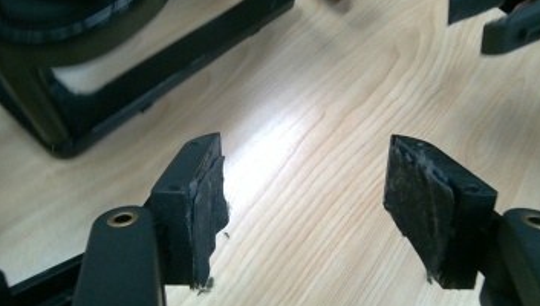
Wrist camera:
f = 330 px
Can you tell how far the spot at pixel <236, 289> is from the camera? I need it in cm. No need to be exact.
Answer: Close to 21 centimetres.
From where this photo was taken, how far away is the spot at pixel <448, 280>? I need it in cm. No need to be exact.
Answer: Roughly 8 centimetres.
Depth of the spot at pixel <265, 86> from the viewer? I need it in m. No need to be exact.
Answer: The depth is 0.29 metres.
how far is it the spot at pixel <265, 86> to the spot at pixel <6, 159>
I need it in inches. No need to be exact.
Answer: 8 inches
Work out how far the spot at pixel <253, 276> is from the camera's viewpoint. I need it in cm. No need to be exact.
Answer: The spot at pixel <253, 276> sits about 21 centimetres away.
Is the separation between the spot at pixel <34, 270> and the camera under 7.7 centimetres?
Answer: No
